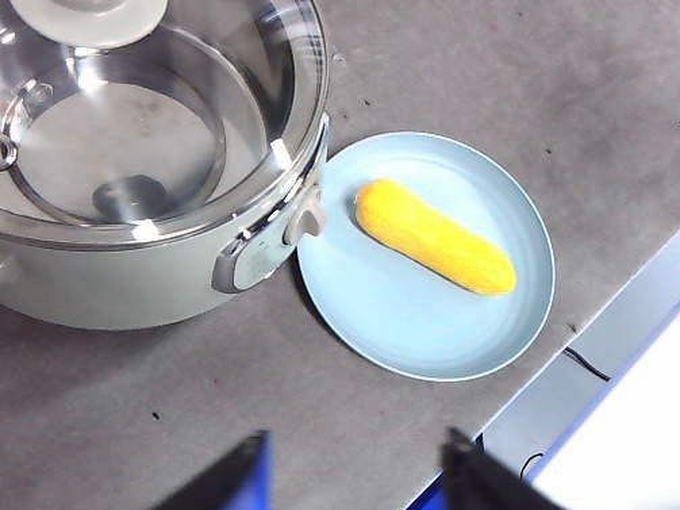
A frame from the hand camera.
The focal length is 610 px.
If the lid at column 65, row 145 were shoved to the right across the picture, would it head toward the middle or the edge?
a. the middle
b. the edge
a.
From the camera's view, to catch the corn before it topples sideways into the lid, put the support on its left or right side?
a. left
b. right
a.
